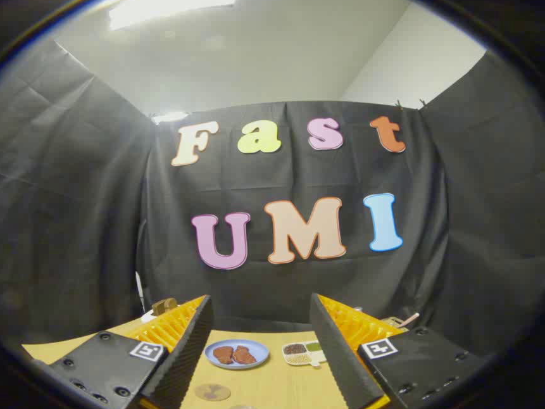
Operator: If I'm looking through this camera, how far away is the surface at 235,259 (inches)? No need to be exact.
Robot: 35 inches.
Operator: If I'm looking through this camera, how far away is the surface at 242,270 (inches)? No need to be exact.
Robot: 34 inches.
Operator: If I'm looking through this camera, how far away is the surface at 311,207 (inches)? No need to be exact.
Robot: 34 inches.
